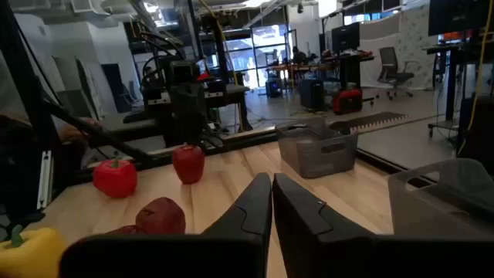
Q1. In a swap of the dark red apple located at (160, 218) and the pepper located at (32, 253), is the dark red apple's trip across the image toward the right or left?
A1. left

Q2. After turning the image 90 degrees clockwise, is the dark red apple above or below the pepper located at (32, 253)?
A2. below

